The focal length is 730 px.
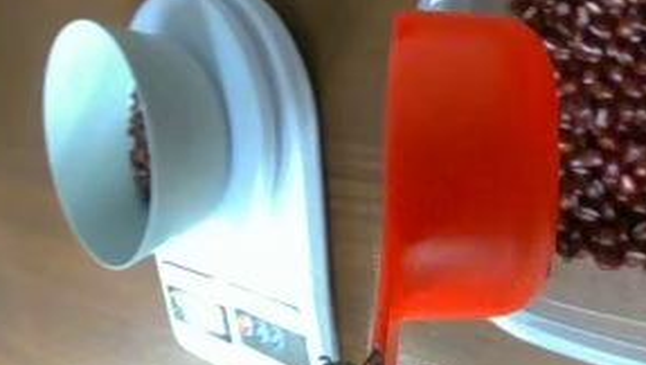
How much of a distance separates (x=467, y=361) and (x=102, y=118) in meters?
0.234

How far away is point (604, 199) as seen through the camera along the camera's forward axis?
196mm

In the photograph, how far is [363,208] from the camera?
353mm

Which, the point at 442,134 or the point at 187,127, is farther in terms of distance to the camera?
the point at 187,127

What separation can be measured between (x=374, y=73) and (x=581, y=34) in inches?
5.75

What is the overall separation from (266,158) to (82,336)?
0.396m

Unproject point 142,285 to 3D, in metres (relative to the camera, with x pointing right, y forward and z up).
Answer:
(-0.130, 0.557, -0.074)

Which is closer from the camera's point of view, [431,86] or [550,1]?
[431,86]

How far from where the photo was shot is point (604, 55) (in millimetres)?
189

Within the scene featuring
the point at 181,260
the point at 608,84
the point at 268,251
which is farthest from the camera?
the point at 181,260

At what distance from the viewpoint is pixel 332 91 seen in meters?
0.356

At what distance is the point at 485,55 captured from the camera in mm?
106

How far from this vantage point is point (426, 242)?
99 mm

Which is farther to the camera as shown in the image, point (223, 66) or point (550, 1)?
point (223, 66)

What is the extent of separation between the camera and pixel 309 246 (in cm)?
35.6

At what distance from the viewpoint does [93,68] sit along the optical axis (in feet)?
1.286

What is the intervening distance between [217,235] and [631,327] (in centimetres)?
24.8

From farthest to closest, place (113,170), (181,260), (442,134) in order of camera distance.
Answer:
(181,260)
(113,170)
(442,134)

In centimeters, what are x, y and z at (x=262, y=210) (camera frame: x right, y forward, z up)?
(-2.8, 35.7, -1.3)

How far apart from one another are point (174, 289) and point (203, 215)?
13.1 cm

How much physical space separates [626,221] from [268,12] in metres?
0.220

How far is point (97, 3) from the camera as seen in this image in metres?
0.540

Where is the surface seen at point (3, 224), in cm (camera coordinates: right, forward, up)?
(-32.6, 79.0, -4.1)
